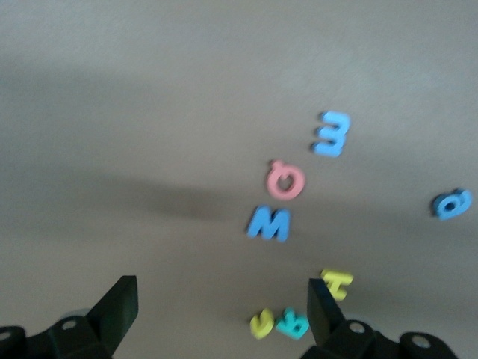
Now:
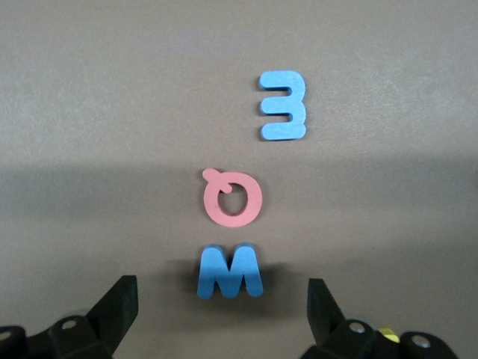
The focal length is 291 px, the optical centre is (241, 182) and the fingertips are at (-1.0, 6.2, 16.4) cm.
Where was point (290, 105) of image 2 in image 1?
[336, 135]
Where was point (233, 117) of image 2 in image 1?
[299, 134]
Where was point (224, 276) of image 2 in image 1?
[266, 225]
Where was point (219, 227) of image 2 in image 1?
[272, 197]
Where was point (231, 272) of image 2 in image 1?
[271, 224]
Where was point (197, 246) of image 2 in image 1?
[255, 205]
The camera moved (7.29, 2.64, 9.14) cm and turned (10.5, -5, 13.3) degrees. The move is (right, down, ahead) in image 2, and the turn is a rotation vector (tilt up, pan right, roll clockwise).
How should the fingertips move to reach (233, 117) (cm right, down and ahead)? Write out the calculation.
Same point in image 1: (299, 134)
Lens distortion: small
With the camera's turn undone = (299, 134) rotated by (-10.5, 5, -13.3) degrees = (318, 172)
Parallax in x = 318 - 233 = 85 px
Pixels from centre = 318 - 241 = 77 px
Depth = (focal length × move right - pixels from centre × move ahead) / parallax = (291 × 7.29 - 77 × 9.14) / 85 = (2121.39 - 703.78) / 85 = 1417.61 / 85 = 16.7 cm
Right of the camera = (x - centre x) × depth / focal length = (233 - 241) × 16.7 / 291 = -0.5 cm
Down from the camera = (y - centre y) × depth / focal length = (117 - 182) × 16.7 / 291 = -3.7 cm
Offset = (right, down, depth) - fingertips = (-0.5, -3.7, 16.7) - (-1.0, 6.2, 16.4) = (0.5, -9.9, 0.3) cm
Would the fingertips close on that exact spot? no
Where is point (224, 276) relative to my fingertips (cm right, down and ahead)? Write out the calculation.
Same point in image 1: (266, 225)
Lens distortion: small
With the camera's turn undone = (266, 225) rotated by (-10.5, 5, -13.3) degrees = (310, 272)
Parallax in x = 310 - 224 = 86 px
Pixels from centre = 310 - 241 = 69 px
Depth = (focal length × move right - pixels from centre × move ahead) / parallax = (291 × 7.29 - 69 × 9.14) / 86 = (2121.39 - 630.66) / 86 = 1490.73 / 86 = 17.3 cm
Right of the camera = (x - centre x) × depth / focal length = (224 - 241) × 17.3 / 291 = -1.0 cm
Down from the camera = (y - centre y) × depth / focal length = (276 - 182) × 17.3 / 291 = 5.6 cm
Offset = (right, down, depth) - fingertips = (-1.0, 5.6, 17.3) - (-1.0, 6.2, 16.4) = (0.0, -0.6, 0.9) cm
Would the fingertips close on that exact spot? maybe
